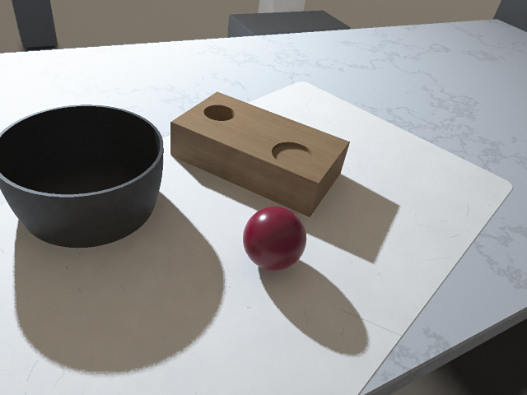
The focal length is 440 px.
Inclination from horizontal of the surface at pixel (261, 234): 49 degrees
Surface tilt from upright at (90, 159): 17 degrees
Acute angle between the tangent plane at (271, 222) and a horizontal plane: 21 degrees
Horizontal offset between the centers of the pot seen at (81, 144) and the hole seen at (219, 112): 16.9 cm
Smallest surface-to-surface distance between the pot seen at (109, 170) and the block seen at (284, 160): 4.1 cm
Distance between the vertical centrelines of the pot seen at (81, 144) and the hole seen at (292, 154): 20.6 cm
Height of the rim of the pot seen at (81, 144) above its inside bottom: 6.5 cm
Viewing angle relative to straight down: 50 degrees
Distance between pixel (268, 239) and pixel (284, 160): 12.5 cm
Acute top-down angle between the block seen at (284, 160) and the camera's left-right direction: 28 degrees
